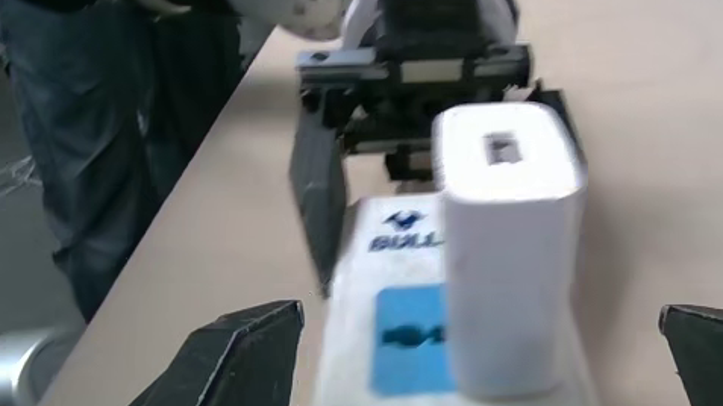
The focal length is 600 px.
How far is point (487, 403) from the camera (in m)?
0.114
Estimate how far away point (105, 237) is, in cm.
86.6
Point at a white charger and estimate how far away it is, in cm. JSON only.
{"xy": [508, 168], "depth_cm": 10.0}
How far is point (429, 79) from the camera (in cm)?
18.7
